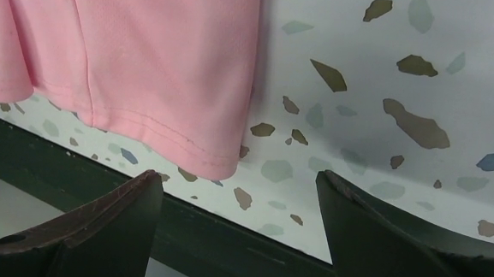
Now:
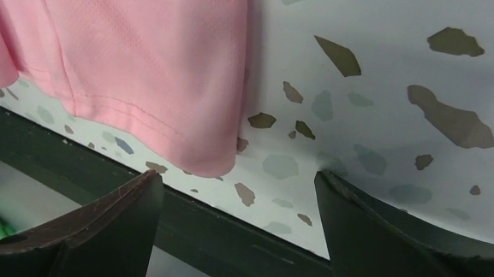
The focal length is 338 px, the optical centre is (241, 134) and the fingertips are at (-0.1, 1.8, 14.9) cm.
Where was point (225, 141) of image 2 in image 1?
[231, 147]
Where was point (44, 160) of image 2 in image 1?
[42, 173]
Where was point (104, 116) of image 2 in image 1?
[119, 127]
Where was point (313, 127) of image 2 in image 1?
[307, 135]
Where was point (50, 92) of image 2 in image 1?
[66, 105]
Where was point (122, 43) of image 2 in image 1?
[143, 62]
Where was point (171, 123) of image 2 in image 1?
[183, 131]
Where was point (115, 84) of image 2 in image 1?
[132, 98]
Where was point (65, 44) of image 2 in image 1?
[93, 62]
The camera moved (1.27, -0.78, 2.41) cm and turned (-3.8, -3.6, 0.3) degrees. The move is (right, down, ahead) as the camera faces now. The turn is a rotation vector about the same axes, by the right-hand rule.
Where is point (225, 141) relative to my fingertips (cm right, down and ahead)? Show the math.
Match in image 1: (231, 147)
Lens distortion: small
With the camera's turn undone = (231, 147) rotated by (3.8, 3.6, -0.3) degrees = (252, 125)
Disparity in x = 252 - 225 = 27 px
Pixels from centre = 252 - 241 = 11 px
Depth = (focal length · move right - pixels from centre · move ahead) / disparity = (338 · 1.27 - 11 · 2.41) / 27 = (429.26 - 26.51) / 27 = 402.75 / 27 = 14.9 cm
Right of the camera = (x - centre x) · depth / focal length = (225 - 241) · 14.9 / 338 = -0.7 cm
Down from the camera = (y - centre y) · depth / focal length = (141 - 134) · 14.9 / 338 = 0.3 cm
Offset = (right, down, depth) - fingertips = (-0.7, 0.3, 14.9) - (-0.1, 1.8, 14.9) = (-0.6, -1.5, 0.0) cm
Would closing now pinch that exact spot? maybe
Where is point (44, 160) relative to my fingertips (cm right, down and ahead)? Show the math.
Match in image 1: (42, 173)
Lens distortion: small
With the camera's turn undone = (42, 173) rotated by (3.8, 3.6, -0.3) degrees = (71, 150)
Disparity in x = 71 - 44 = 27 px
Pixels from centre = 71 - 241 = -170 px
Depth = (focal length · move right - pixels from centre · move ahead) / disparity = (338 · 1.27 - (-170) · 2.41) / 27 = (429.26 - (-409.7)) / 27 = 838.96 / 27 = 31.1 cm
Right of the camera ≈ -18.3 cm
Down from the camera ≈ 2.4 cm
Offset = (right, down, depth) - fingertips = (-18.3, 2.4, 31.1) - (-0.1, 1.8, 14.9) = (-18.2, 0.6, 16.2) cm
Would closing now pinch that exact spot? no
